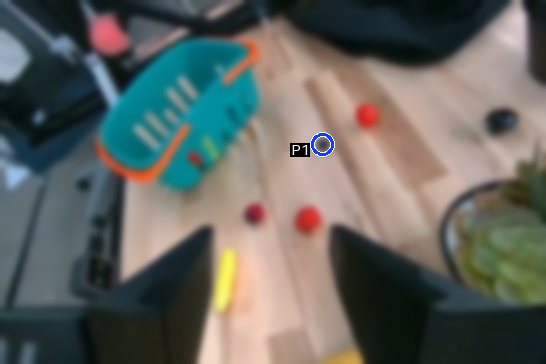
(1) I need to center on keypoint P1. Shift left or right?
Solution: Right, no doubt.
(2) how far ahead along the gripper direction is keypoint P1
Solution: Around 29.5 centimetres forward.
